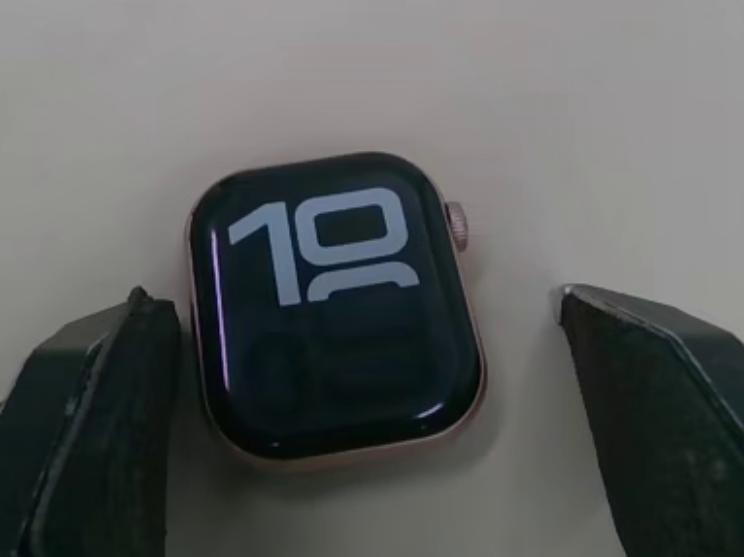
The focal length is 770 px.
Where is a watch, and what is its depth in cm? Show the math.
Pixel: (331, 311)
Endpoints: (313, 162), (356, 459)
Apparent size = sqrt((356 - 313)^2 + (459 - 162)^2) = 300 px
Actual size ≈ 3.8 cm
Depth = focal length * actual size / apparent size = 770 * 3.8 / 300 = 9.8 cm
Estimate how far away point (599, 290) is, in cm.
9.9
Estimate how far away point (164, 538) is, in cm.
9.0
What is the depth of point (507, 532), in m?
0.09
